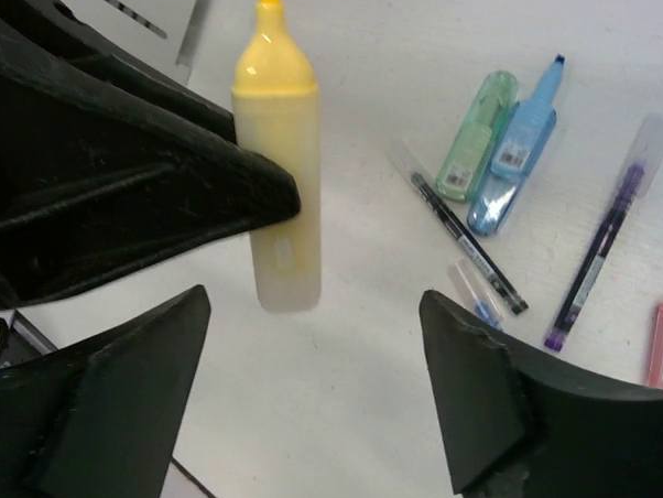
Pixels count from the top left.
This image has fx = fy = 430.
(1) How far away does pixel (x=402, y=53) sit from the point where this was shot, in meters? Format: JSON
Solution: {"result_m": 0.315}
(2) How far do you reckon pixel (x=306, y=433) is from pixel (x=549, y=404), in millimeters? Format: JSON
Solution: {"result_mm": 283}
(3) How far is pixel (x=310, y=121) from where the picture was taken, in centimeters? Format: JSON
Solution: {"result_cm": 11.9}
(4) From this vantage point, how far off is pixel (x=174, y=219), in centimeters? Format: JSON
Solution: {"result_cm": 12.1}
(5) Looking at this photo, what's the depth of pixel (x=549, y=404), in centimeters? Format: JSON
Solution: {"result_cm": 6.4}
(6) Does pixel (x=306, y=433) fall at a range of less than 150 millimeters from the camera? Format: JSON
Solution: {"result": false}
